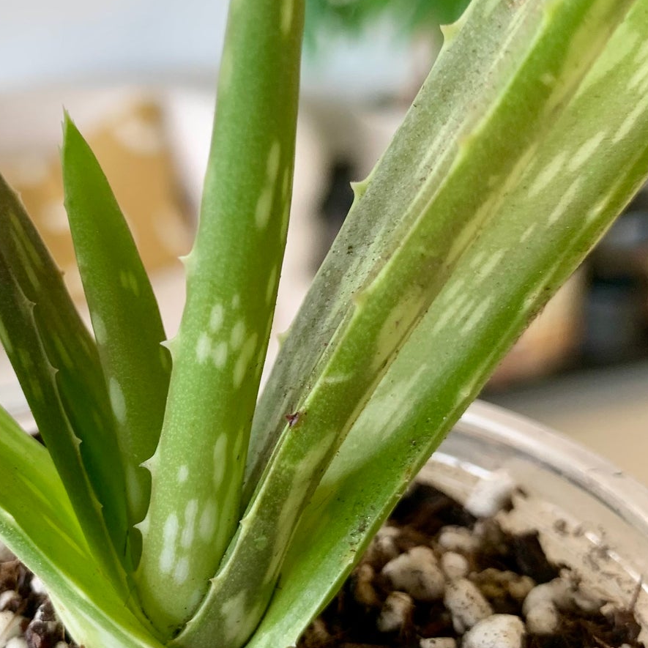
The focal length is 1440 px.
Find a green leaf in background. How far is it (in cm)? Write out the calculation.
Pixel: (117, 313)
Opposite edges: (69, 119), (142, 516)
Size in pixels = √((142 − 69)² + (516 − 119)²) = 404 px
Actual size ≈ 3.8 cm
Distance from the camera = focal length × actual size / size in pixels = 1440 × 3.8 / 404 = 13.5 cm
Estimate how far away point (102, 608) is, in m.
0.126
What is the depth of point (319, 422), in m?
0.113
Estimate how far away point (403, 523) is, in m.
0.162
